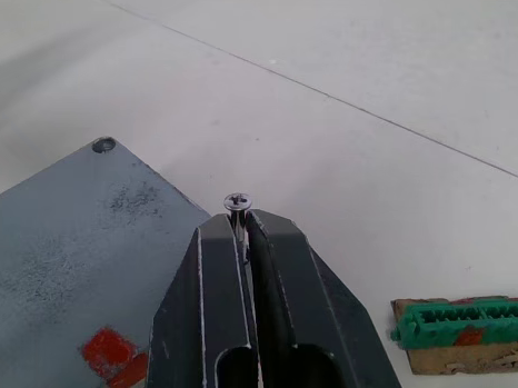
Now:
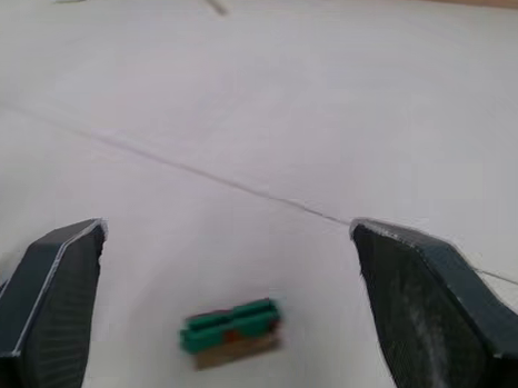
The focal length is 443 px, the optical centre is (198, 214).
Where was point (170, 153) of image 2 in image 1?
[333, 106]
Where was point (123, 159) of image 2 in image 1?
[274, 103]
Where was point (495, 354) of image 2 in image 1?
on the gripper
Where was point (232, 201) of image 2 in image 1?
[420, 176]
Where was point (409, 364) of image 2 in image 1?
on the gripper
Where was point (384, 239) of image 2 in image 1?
on the gripper
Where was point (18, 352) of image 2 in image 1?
on the gripper
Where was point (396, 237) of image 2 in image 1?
on the gripper
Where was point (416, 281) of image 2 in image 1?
on the gripper
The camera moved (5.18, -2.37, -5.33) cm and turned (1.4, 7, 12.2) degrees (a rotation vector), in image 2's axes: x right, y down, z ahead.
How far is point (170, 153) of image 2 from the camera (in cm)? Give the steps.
Same point in image 1: (333, 106)
Lens distortion: small
Without the rotation = (333, 106) rotated by (-1.4, -7, -12.2) degrees = (252, 100)
Disparity in x = 252 - 170 = 82 px
Pixels from centre = 252 - 198 = 54 px
Depth = (focal length * move right - pixels from centre * move ahead) / disparity = (443 * 5.18 - 54 * (-5.33)) / 82 = (2294.74 - (-287.82)) / 82 = 2582.56 / 82 = 31.5 cm
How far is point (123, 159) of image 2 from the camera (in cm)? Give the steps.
Same point in image 1: (274, 103)
Lens distortion: small
Without the rotation = (274, 103) rotated by (-1.4, -7, -12.2) degrees = (196, 108)
Disparity in x = 196 - 123 = 73 px
Pixels from centre = 196 - 198 = -2 px
Depth = (focal length * move right - pixels from centre * move ahead) / disparity = (443 * 5.18 - (-2) * (-5.33)) / 73 = (2294.74 - 10.66) / 73 = 2284.08 / 73 = 31.3 cm
